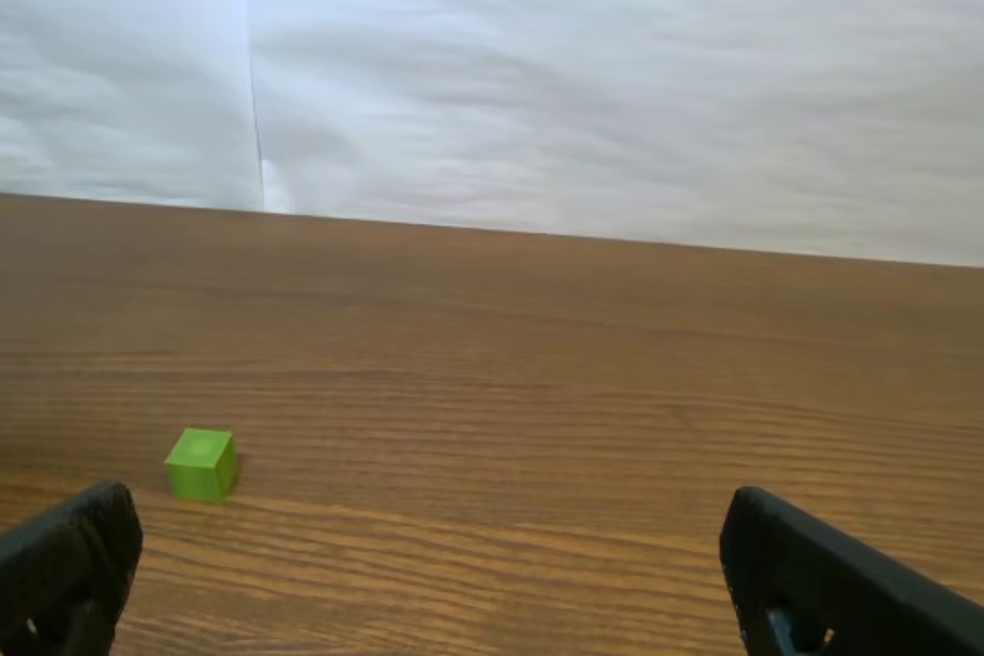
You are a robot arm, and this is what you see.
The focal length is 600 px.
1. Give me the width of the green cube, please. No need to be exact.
4 cm
